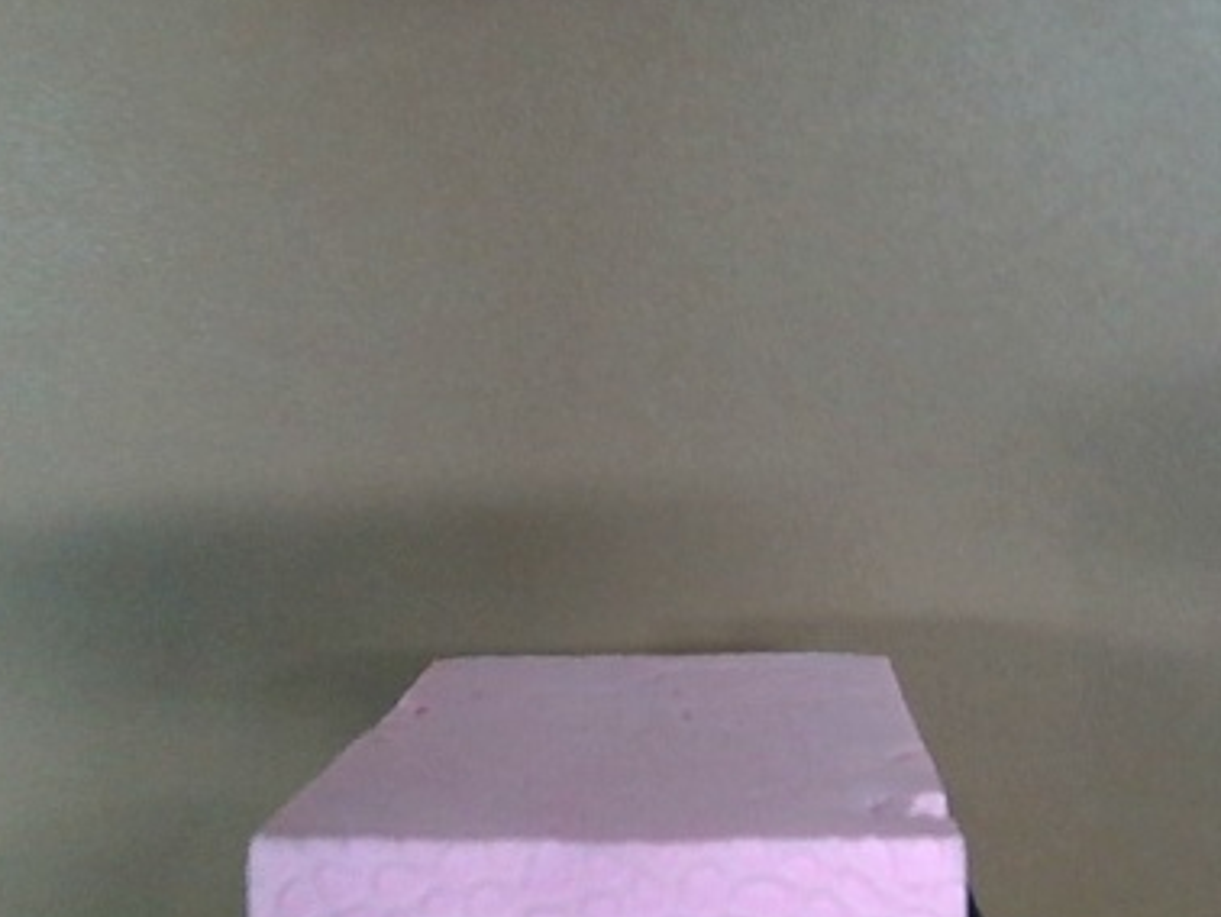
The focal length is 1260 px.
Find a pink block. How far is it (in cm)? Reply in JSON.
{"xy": [670, 857], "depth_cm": 10.5}
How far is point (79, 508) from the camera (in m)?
0.226
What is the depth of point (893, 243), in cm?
20.6
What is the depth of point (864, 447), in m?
0.209
